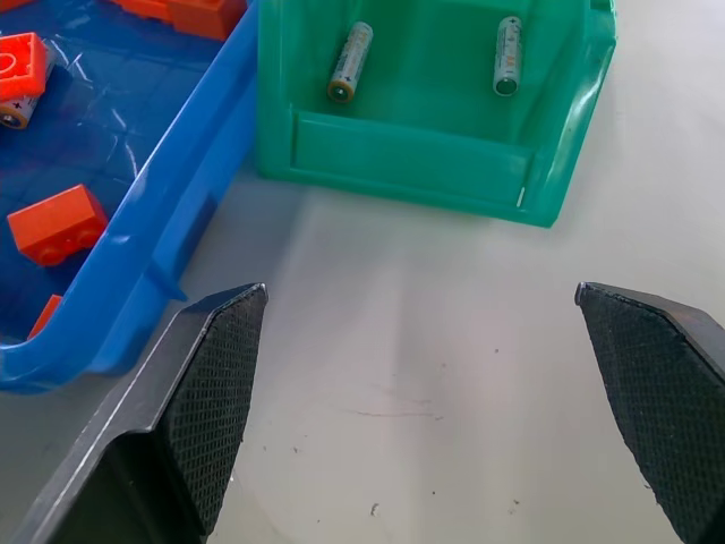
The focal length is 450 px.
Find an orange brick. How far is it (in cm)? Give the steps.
Location: (66, 223)
Endpoints: (47, 199), (71, 253)
Size in pixels = √((71 − 47)² + (253 − 199)²) = 59 px
Physical size ≈ 2.3 cm
Distance = focal length × physical size / size in pixels = 450 × 2.3 / 59 = 17.5 cm
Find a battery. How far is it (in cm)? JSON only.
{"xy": [346, 76], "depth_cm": 21.9}
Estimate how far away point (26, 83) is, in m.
0.212
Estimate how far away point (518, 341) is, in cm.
17.8
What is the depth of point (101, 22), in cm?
24.5
